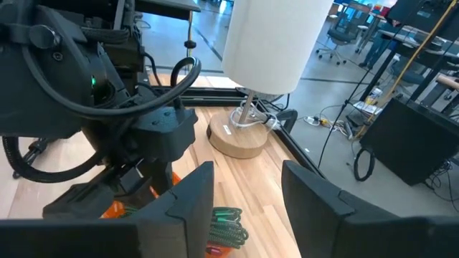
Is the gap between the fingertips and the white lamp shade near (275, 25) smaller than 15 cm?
No.
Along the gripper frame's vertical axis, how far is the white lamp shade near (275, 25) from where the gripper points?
Up: 8.1 cm.
